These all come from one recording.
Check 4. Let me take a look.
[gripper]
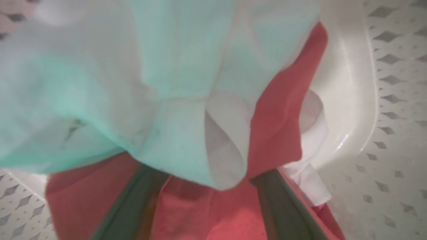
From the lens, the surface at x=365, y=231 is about 17.4cm away.
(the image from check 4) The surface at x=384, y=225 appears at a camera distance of 17.0cm.
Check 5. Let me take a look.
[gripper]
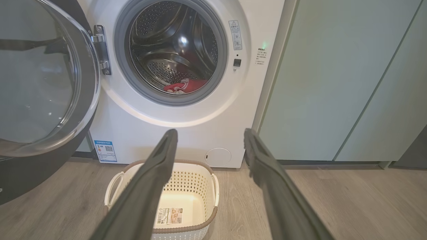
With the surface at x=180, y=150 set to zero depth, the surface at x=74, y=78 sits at -29.0cm.
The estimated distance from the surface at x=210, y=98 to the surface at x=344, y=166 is 83.6cm.
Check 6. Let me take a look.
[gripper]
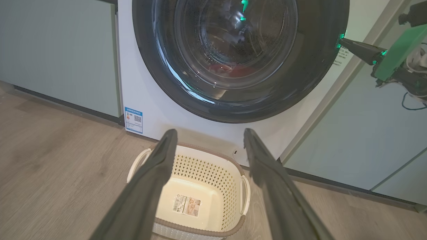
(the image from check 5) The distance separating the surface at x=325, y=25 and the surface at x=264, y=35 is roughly 18.4cm.
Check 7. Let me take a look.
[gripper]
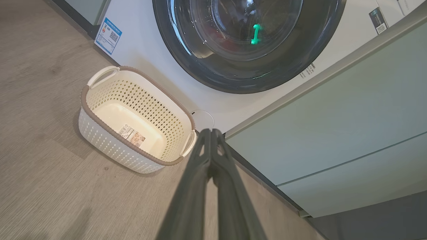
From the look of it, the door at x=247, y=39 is 49.1cm from the camera.
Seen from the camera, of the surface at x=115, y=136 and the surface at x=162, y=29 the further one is the surface at x=162, y=29.
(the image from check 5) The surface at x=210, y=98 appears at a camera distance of 58.8cm.
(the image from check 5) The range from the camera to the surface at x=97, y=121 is 59.5cm.
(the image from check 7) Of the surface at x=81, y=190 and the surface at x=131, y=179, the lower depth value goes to the surface at x=81, y=190.
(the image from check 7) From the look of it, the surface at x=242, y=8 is 45.1cm from the camera.
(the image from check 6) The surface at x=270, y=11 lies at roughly 37.0cm from the camera.
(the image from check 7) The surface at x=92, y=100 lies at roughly 45.5cm from the camera.
